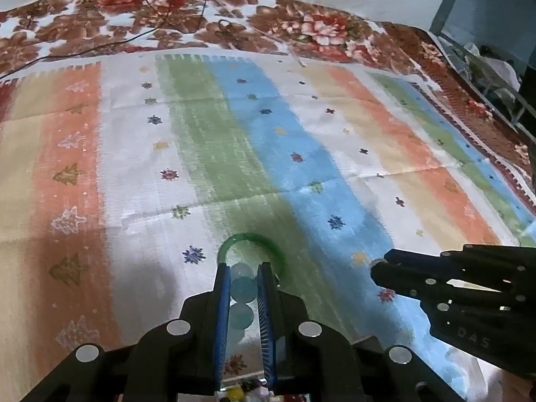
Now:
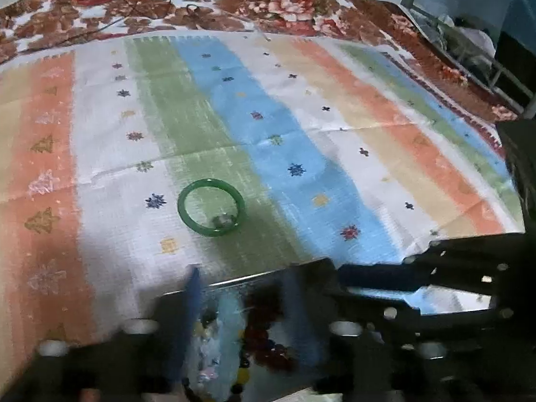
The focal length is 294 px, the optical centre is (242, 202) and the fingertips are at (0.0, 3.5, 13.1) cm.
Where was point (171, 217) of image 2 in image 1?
[211, 275]
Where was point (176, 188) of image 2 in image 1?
[216, 241]
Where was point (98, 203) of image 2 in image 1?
[131, 253]
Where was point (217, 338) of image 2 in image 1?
out of view
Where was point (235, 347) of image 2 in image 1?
out of view
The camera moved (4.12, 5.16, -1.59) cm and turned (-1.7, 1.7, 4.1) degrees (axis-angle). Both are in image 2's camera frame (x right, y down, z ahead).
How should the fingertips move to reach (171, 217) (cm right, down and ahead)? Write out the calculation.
Match in image 1: (211, 275)
Lens distortion: small
With the camera's turn undone = (211, 275) rotated by (1.7, -1.7, -4.1) degrees = (207, 268)
Shift in y = 268 - 217 = 51 px
Pixels from centre = 268 - 202 = 66 px
Depth = (focal length * move down - pixels from centre * move ahead) / shift = (294 * 5.16 - 66 * (-1.59)) / 51 = (1517.04 - (-104.94)) / 51 = 1621.98 / 51 = 31.8 cm
Right of the camera = (x - centre x) * depth / focal length = (171 - 242) * 31.8 / 294 = -7.7 cm
Down from the camera = (y - centre y) * depth / focal length = (217 - 202) * 31.8 / 294 = 1.6 cm
Offset = (right, down, depth) - fingertips = (-7.7, 1.6, 31.8) - (0.0, 3.5, 13.1) = (-7.7, -1.9, 18.7) cm
If I closed now, would that point be between the fingertips? no
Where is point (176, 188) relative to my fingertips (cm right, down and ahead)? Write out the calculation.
Match in image 1: (216, 241)
Lens distortion: small
With the camera's turn undone = (216, 241) rotated by (1.7, -1.7, -4.1) degrees = (210, 234)
Shift in y = 234 - 188 = 46 px
Pixels from centre = 234 - 202 = 32 px
Depth = (focal length * move down - pixels from centre * move ahead) / shift = (294 * 5.16 - 32 * (-1.59)) / 46 = (1517.04 - (-50.88)) / 46 = 1567.92 / 46 = 34.1 cm
Right of the camera = (x - centre x) * depth / focal length = (176 - 242) * 34.1 / 294 = -7.7 cm
Down from the camera = (y - centre y) * depth / focal length = (188 - 202) * 34.1 / 294 = -1.6 cm
Offset = (right, down, depth) - fingertips = (-7.7, -1.6, 34.1) - (0.0, 3.5, 13.1) = (-7.7, -5.1, 21.0) cm
If I closed now, would that point be between the fingertips? no
